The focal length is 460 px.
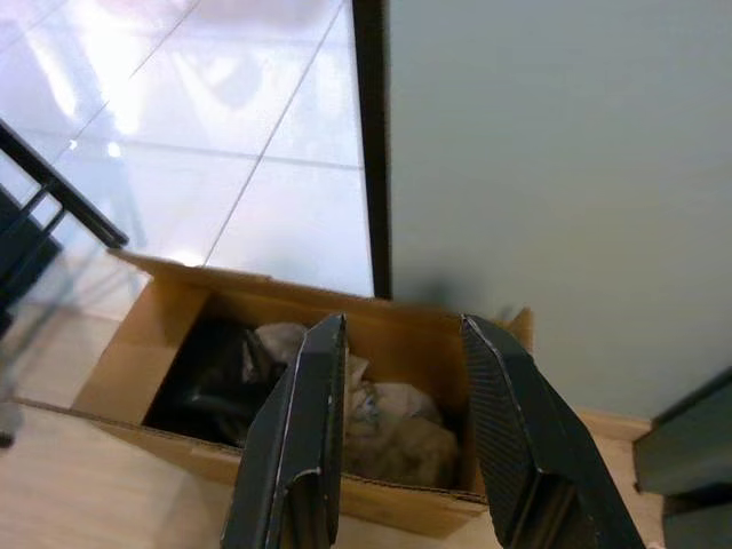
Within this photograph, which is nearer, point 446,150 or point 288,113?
point 446,150

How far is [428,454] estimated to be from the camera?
24.73 inches

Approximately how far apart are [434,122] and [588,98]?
0.343 feet

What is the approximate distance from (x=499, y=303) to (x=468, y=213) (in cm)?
15.5

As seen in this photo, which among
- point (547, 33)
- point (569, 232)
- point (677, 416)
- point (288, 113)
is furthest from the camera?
point (288, 113)

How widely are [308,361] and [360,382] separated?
1.880 feet

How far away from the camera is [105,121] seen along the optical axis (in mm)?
1218

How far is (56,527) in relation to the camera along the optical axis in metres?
0.70

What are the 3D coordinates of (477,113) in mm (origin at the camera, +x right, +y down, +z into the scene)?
(81, -112, 331)

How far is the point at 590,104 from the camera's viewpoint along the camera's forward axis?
0.31 meters

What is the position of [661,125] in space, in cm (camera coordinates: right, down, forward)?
(20.0, -9.7, 31.0)

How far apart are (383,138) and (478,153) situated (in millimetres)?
75

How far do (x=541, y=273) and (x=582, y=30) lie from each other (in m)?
0.25

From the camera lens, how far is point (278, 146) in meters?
1.12

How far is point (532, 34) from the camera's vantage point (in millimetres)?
276

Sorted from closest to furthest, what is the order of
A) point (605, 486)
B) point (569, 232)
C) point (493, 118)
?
point (605, 486) → point (493, 118) → point (569, 232)

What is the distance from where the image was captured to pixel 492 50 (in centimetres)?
29.0

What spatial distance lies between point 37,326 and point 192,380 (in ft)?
1.79

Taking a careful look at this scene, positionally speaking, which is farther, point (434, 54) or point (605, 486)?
point (434, 54)

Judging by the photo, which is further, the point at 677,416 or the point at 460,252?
the point at 677,416

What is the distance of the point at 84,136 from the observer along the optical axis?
3.903 ft

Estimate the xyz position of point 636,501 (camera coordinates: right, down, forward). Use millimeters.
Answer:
(419, 357, 712)

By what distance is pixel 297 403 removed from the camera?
76mm
